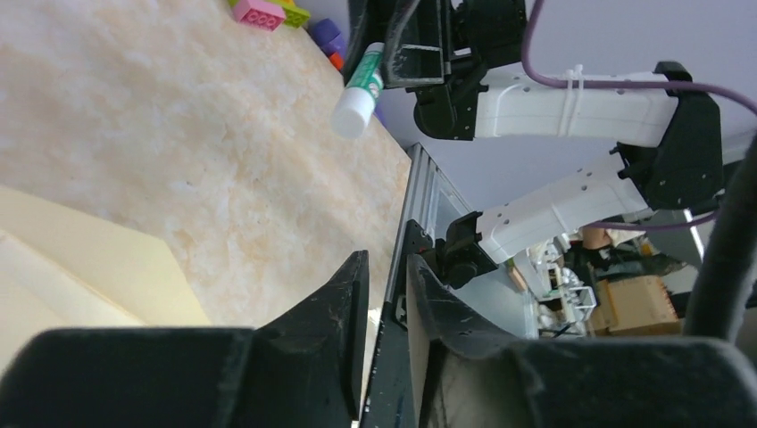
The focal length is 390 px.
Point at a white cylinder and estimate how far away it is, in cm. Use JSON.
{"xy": [355, 106], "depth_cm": 19.9}
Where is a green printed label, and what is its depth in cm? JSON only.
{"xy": [366, 80], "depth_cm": 21.5}
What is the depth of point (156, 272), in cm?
31.4
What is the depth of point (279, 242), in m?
0.442
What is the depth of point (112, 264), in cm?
29.9
